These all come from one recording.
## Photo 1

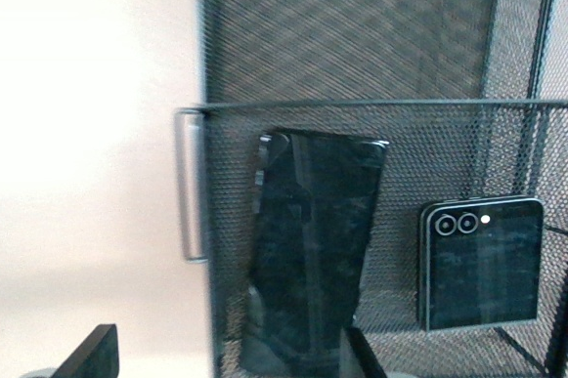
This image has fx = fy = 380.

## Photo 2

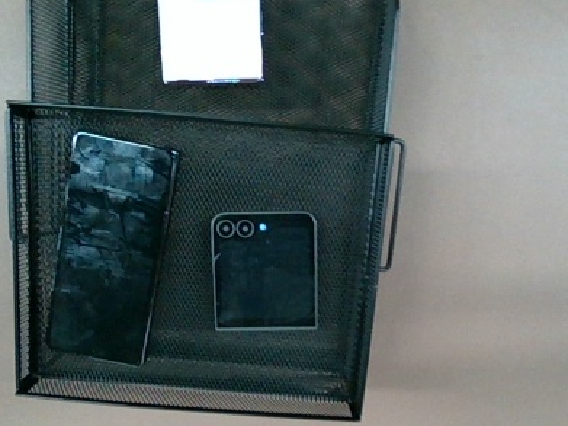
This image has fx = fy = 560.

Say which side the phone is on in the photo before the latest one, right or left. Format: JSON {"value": "right"}
